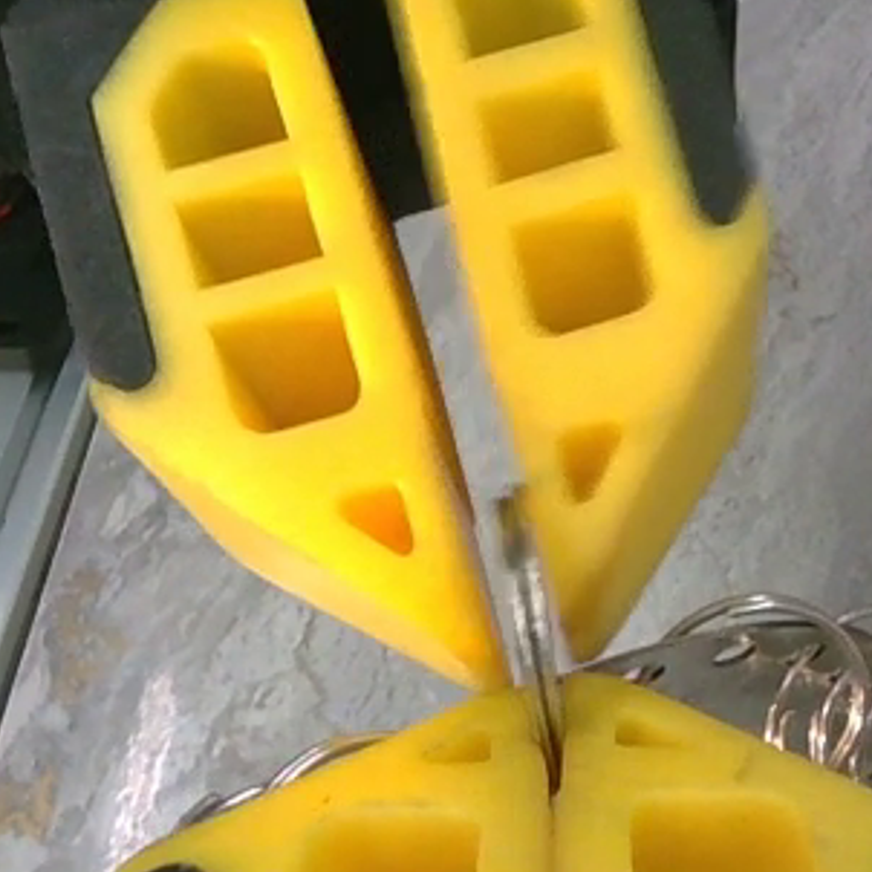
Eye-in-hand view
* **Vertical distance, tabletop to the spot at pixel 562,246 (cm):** 20.9
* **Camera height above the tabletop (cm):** 27.6
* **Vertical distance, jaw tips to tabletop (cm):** 18.3
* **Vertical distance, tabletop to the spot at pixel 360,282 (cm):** 20.9
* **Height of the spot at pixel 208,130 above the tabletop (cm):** 21.1
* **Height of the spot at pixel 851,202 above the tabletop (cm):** 0.0
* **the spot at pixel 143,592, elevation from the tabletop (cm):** 0.0
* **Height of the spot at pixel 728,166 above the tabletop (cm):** 21.4
